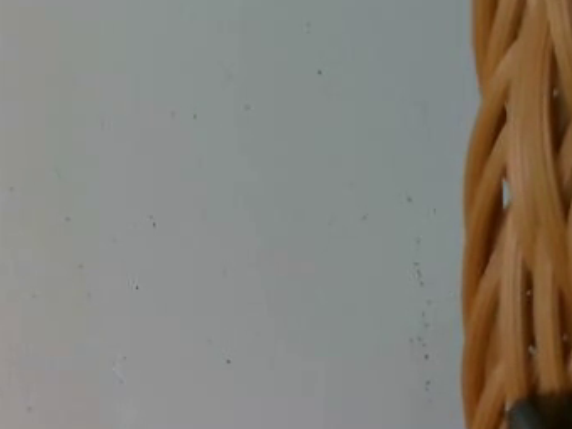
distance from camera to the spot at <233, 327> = 0.292 m.
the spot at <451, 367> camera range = 0.331 m.
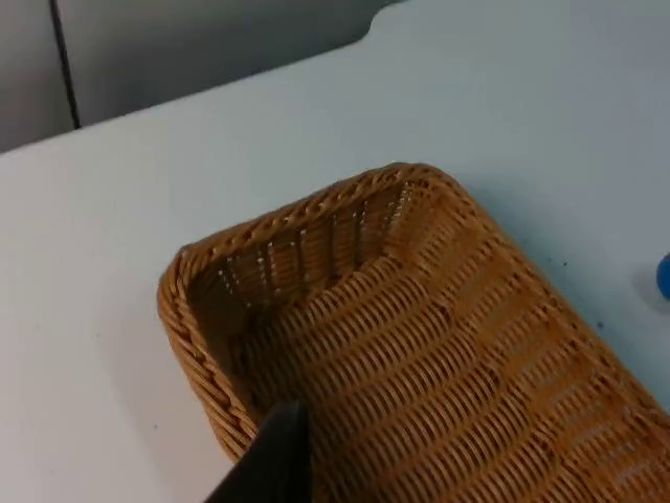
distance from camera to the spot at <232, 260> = 0.347 m.
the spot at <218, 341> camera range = 0.360 m.
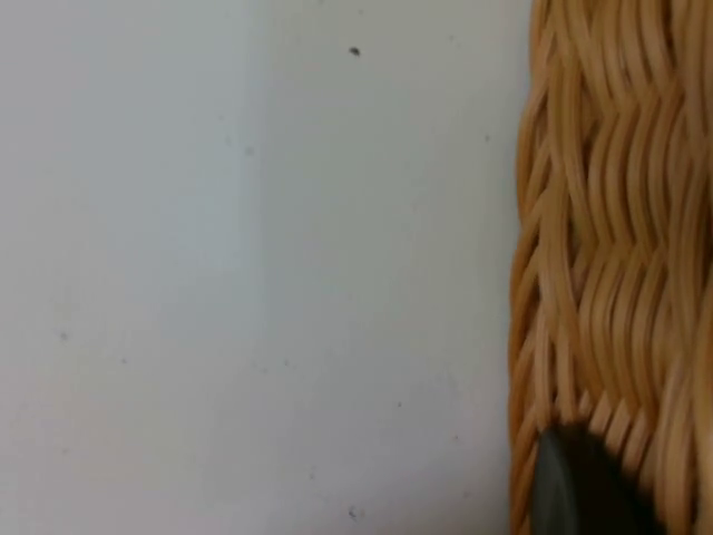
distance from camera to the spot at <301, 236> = 0.119 m.
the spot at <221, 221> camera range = 0.113 m.
